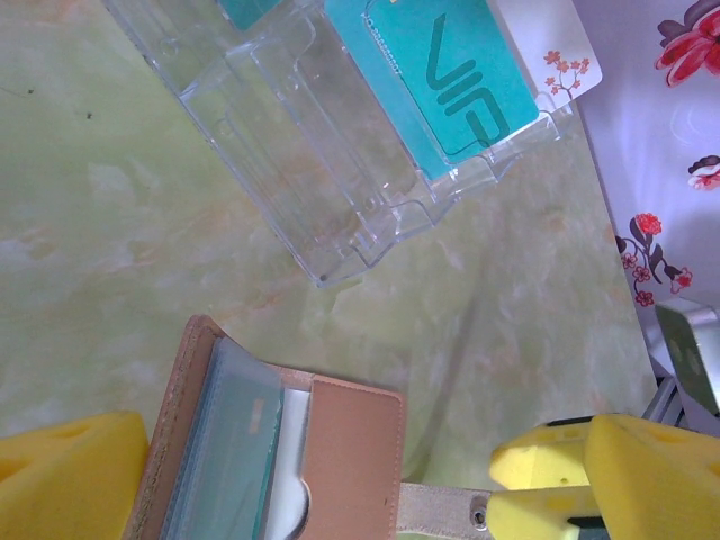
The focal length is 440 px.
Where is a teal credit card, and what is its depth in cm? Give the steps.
Position in the image: (435, 61)
Edge pixels: (376, 93), (495, 21)
Span in the image = √((495 - 376)² + (93 - 21)²) = 139 px
Real span ≈ 5.4 cm
Distance from the camera = focal length × real span / span in the image = 440 × 5.4 / 139 = 17.1 cm
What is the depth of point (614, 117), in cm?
54.5
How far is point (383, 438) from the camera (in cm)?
21.1
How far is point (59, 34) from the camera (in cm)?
15.2
